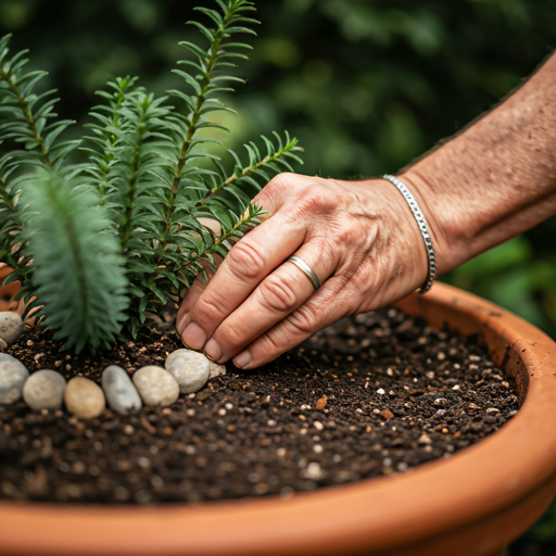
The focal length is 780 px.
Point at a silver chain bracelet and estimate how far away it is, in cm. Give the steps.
Position in the image: (421, 228)
Opposite edges: (394, 176), (431, 287)
Span in the image = √((431 − 394)² + (287 − 176)²) = 117 px
Actual span ≈ 7.5 cm
Distance from the camera = focal length × actual span ÷ span in the image = 780 × 7.5 ÷ 117 = 50.0 cm
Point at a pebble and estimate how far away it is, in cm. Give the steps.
Position in the image: (119, 391)
Opposite edges: (108, 367), (131, 412)
Span in the image = √((131 − 108)² + (412 − 367)²) = 51 px
Actual span ≈ 2.5 cm
Distance from the camera = focal length × actual span ÷ span in the image = 780 × 2.5 ÷ 51 = 38.2 cm
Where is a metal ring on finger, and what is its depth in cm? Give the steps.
Position in the image: (305, 270)
Opposite edges: (292, 256), (319, 287)
Span in the image = √((319 − 292)² + (287 − 256)²) = 41 px
Actual span ≈ 2.3 cm
Distance from the camera = focal length × actual span ÷ span in the image = 780 × 2.3 ÷ 41 = 43.8 cm
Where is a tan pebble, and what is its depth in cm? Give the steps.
Position in the image: (155, 386)
Opposite edges: (136, 371), (176, 399)
Span in the image = √((176 − 136)² + (399 − 371)²) = 49 px
Actual span ≈ 2.4 cm
Distance from the camera = focal length × actual span ÷ span in the image = 780 × 2.4 ÷ 49 = 38.2 cm
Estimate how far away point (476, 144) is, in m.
0.51
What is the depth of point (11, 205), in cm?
41.2
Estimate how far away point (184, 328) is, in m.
0.45
